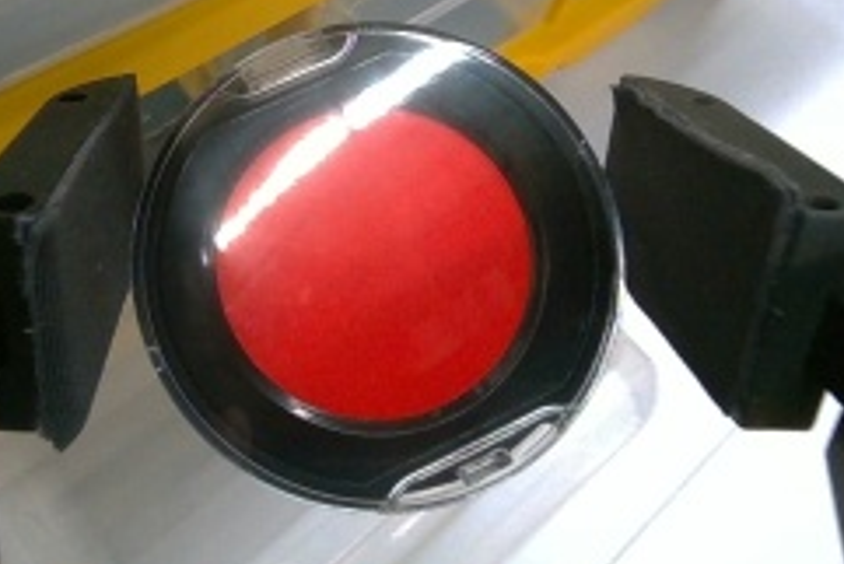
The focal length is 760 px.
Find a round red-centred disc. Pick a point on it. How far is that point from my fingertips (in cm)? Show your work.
Where the fingertips would meet: at (359, 163), depth ≈ 10.8 cm
Round red-centred disc: at (372, 239), depth ≈ 8.9 cm
Ahead = object depth - fingertip depth = 8.9 - 10.8 = -1.9 cm
Right of the fingertips ≈ 0.1 cm
Down from the fingertips ≈ 1.0 cm
Distance = sqrt(ahead^2 + right^2 + down^2) = sqrt((-1.9)^2 + 0.1^2 + 1.0^2) = 2.1 cm
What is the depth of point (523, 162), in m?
0.092
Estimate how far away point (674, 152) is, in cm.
9.4
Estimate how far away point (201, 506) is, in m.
0.213
